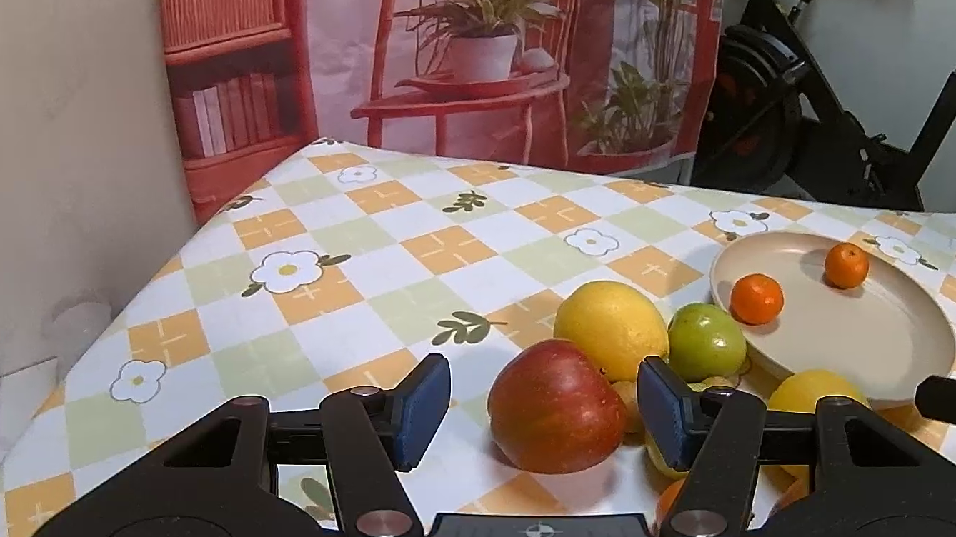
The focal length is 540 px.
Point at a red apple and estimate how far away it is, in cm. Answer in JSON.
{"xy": [557, 417], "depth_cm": 21.3}
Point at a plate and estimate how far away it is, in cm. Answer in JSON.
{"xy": [882, 333], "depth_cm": 34.0}
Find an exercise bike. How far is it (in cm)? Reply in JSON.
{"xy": [756, 136], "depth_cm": 139.1}
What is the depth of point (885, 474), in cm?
6.2
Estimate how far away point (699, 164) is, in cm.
154.1
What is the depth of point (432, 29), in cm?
82.3
